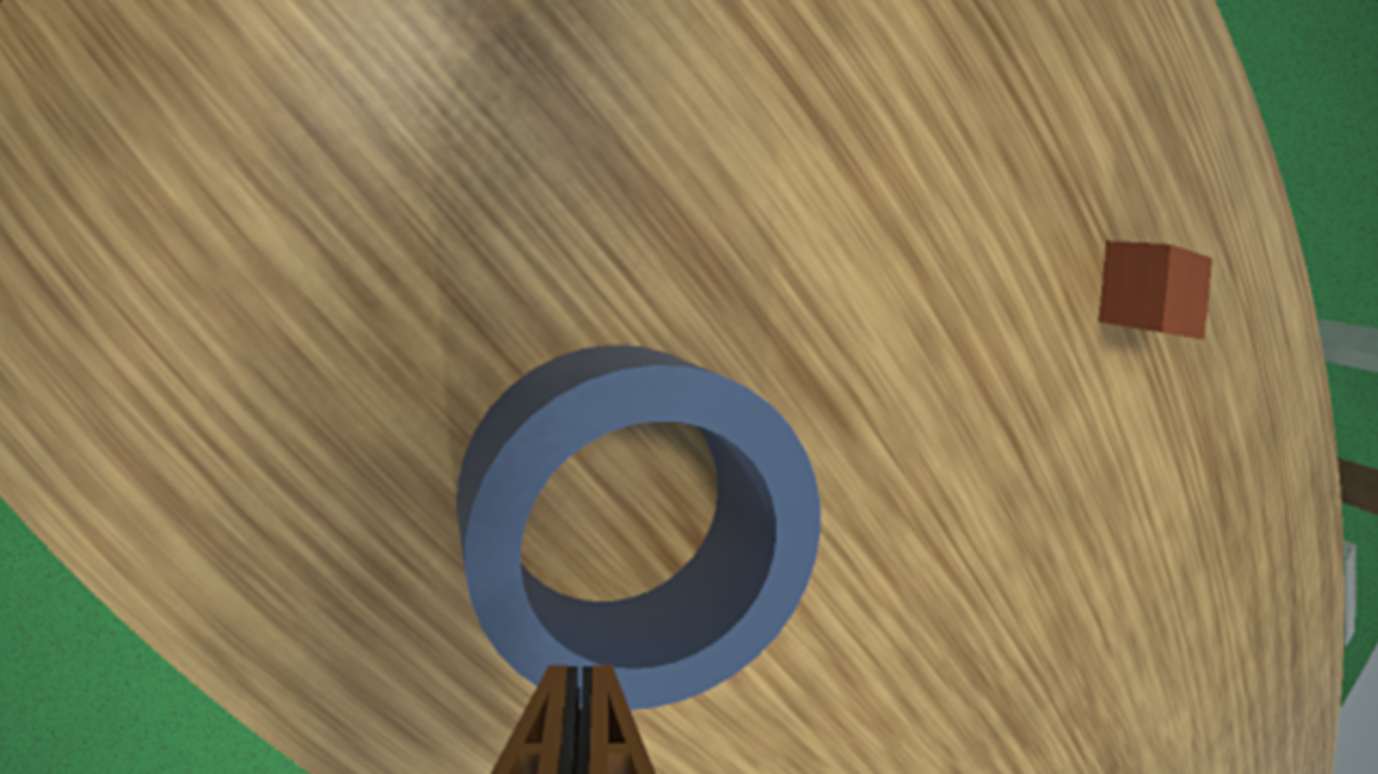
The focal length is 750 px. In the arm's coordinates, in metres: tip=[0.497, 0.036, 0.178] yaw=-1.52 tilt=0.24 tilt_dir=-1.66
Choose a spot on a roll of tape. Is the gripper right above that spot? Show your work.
Roll of tape: pixel (708, 591)
Where the gripper would land: (513, 518)
Gap right in the picture ≈ 0.065 m
Gap up in the picture ≈ -0.041 m
Picture right, in the arm's axes = (cos(yaw), sin(yaw)) = (cos(-1.52), sin(-1.52)) = (0.051, -0.999)
Picture up, in the arm's axes = (-sin(yaw), cos(yaw)) = (0.999, 0.051)
Move = gap right × picture right + gap up × picture up = 0.065 × (0.051, -0.999) + (-0.041) × (0.999, 0.051) = (-0.038, -0.067) m
Goal = tip + move = (0.497, 0.036) + (-0.038, -0.067) = (0.459, -0.031) m
Length of the move = √((-0.038)² + (-0.067)²) = 0.077 m
Lined up (within 0.02 m)? 0.077 ≥ 0.02, so no
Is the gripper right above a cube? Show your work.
Cube: pixel (1156, 288)
Where the gripper would land: (513, 518)
Gap right in the picture ≈ 0.272 m
Gap up in the picture ≈ 0.064 m
Picture right, in the arm's axes = (cos(yaw), sin(yaw)) = (cos(-1.52), sin(-1.52)) = (0.051, -0.999)
Picture up, in the arm's axes = (-sin(yaw), cos(yaw)) = (0.999, 0.051)
Move = gap right × picture right + gap up × picture up = 0.272 × (0.051, -0.999) + 0.064 × (0.999, 0.051) = (0.078, -0.268) m
Goal = tip + move = (0.497, 0.036) + (0.078, -0.268) = (0.575, -0.232) m
Length of the move = √(0.078² + (-0.268)²) = 0.279 m
Lined up (within 0.02 m)? 0.279 ≥ 0.02, so no
